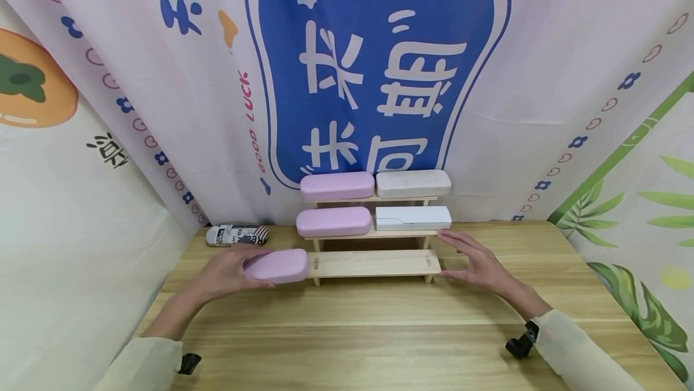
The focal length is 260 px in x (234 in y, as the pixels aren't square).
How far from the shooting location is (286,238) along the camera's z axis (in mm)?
722

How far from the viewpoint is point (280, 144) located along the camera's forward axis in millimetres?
524

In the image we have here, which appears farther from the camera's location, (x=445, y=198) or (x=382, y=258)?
(x=445, y=198)

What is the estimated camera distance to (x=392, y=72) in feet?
1.305

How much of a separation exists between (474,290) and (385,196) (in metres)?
0.306

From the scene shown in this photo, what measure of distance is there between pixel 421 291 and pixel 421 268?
0.060 meters

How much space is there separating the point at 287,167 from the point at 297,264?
0.756ft

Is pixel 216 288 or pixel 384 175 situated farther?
pixel 384 175

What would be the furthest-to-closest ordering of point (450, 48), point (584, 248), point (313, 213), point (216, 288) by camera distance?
point (584, 248) → point (313, 213) → point (216, 288) → point (450, 48)

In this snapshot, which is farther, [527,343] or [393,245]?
[393,245]

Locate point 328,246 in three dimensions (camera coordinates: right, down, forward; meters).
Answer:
(-0.072, 0.149, 0.693)

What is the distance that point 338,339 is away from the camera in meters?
0.502

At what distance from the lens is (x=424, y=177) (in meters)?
0.577

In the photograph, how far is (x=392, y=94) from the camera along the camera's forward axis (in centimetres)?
42.7

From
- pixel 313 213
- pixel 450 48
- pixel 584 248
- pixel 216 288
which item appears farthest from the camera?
pixel 584 248

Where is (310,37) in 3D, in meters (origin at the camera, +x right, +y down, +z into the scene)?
(-0.070, -0.272, 0.403)

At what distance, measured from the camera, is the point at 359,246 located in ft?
2.346

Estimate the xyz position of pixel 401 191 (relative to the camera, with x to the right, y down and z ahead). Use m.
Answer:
(0.100, -0.011, 0.565)

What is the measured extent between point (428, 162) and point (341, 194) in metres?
0.217

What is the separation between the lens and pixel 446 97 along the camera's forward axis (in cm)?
47.1

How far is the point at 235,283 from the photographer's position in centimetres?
44.9

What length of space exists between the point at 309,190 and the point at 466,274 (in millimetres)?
369

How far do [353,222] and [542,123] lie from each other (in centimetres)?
41.9
